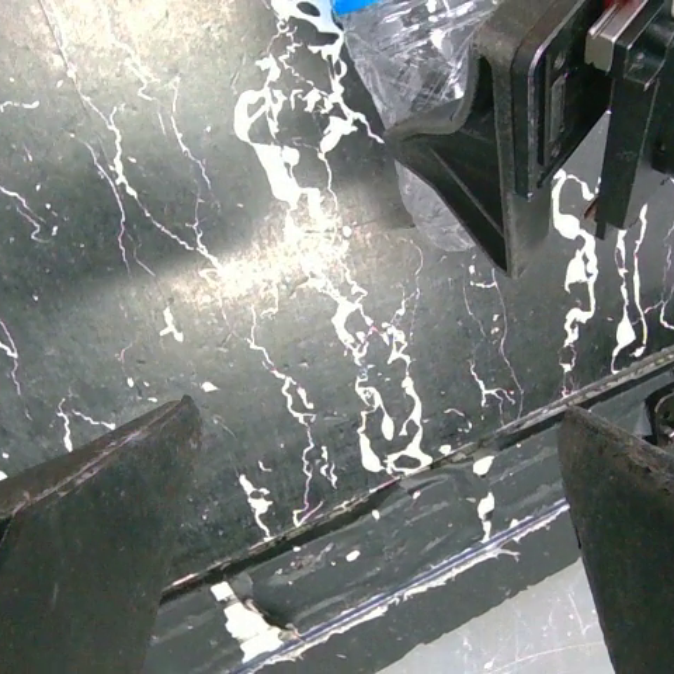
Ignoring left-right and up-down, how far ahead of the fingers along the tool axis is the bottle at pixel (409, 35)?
187 millimetres forward.

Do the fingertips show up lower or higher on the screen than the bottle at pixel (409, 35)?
In the picture, the fingertips appear lower than the bottle at pixel (409, 35).

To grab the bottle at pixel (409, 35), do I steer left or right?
From what I can see, right.

